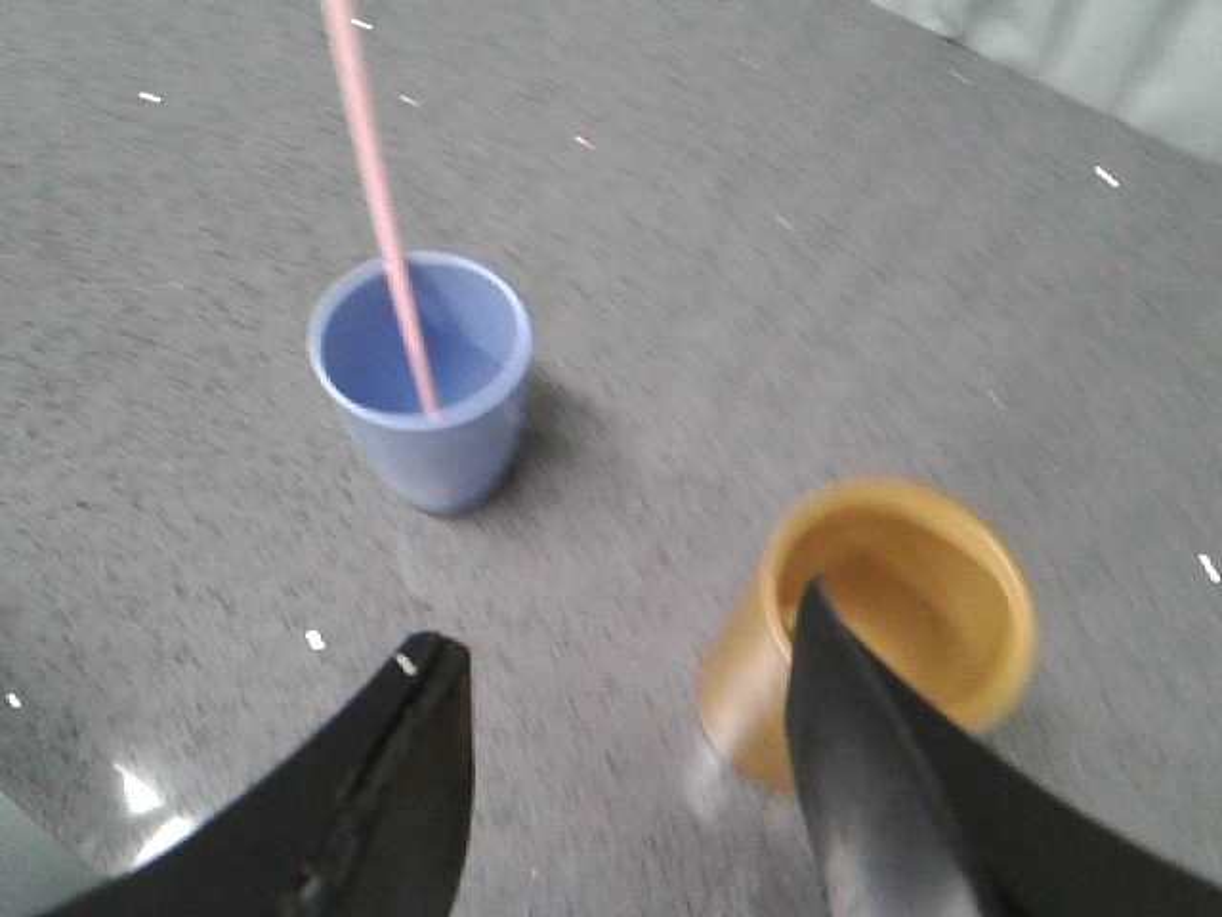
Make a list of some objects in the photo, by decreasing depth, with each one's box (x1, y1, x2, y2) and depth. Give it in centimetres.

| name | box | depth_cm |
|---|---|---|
| blue cup | [309, 252, 533, 516] | 39.3 |
| orange cup | [699, 480, 1037, 793] | 32.6 |
| pink straw | [321, 0, 439, 415] | 31.9 |

